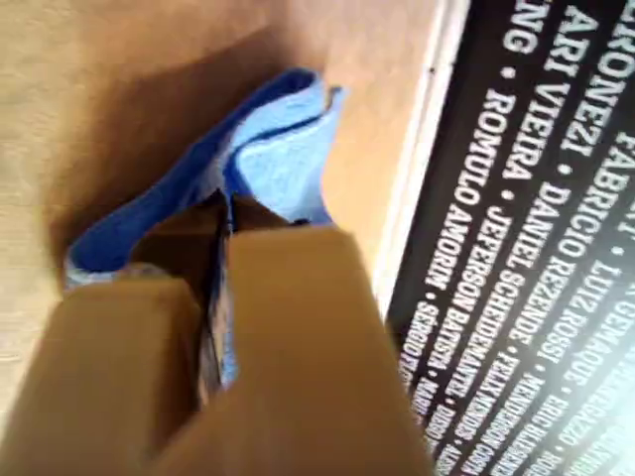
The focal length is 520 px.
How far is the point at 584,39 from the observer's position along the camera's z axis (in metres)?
0.482

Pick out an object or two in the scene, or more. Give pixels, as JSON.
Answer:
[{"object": "cloth", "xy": [279, 160]}]

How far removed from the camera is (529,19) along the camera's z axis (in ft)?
1.627

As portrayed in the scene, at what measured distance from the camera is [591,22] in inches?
18.64

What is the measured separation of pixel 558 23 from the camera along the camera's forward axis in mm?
486
